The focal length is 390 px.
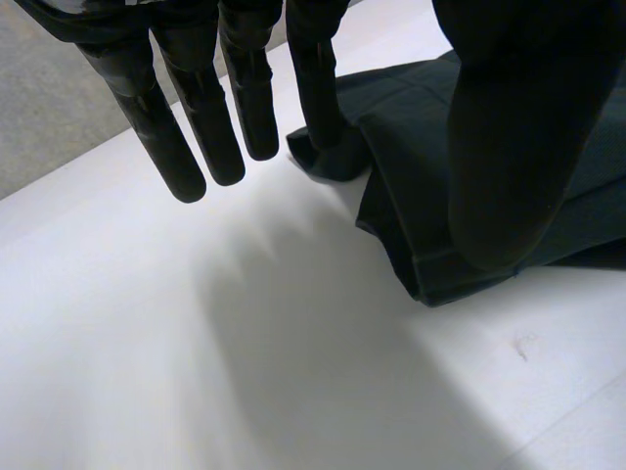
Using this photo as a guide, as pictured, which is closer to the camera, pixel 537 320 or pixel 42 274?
pixel 537 320

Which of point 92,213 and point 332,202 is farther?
point 92,213

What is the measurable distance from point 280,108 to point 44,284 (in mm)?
257

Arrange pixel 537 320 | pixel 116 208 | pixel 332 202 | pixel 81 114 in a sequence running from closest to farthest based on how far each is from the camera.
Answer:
pixel 537 320
pixel 332 202
pixel 116 208
pixel 81 114

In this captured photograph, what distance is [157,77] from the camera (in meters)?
0.508

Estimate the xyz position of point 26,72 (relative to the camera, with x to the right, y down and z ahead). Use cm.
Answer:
(-33.9, -19.5, 45.0)

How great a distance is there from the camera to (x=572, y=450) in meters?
0.115

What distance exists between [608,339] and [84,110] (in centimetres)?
57.4

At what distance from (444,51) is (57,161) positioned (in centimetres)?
49.3

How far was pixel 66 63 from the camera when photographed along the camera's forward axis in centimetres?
46.0

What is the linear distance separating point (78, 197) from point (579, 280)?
17.19 inches

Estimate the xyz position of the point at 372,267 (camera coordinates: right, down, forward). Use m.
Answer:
(0.029, 0.015, 0.195)

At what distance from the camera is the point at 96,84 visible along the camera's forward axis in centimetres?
48.3

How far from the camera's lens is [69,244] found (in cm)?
32.8

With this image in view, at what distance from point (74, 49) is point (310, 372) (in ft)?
1.632

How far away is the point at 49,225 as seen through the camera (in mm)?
374

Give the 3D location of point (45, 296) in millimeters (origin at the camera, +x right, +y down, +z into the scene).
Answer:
(-197, 43, 279)

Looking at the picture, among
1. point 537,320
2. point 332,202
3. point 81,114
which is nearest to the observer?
point 537,320

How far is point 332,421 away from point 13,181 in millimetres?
553

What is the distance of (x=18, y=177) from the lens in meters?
0.499

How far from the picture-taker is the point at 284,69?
0.467m

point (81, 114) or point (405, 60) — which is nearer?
point (405, 60)

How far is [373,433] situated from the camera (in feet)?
0.457
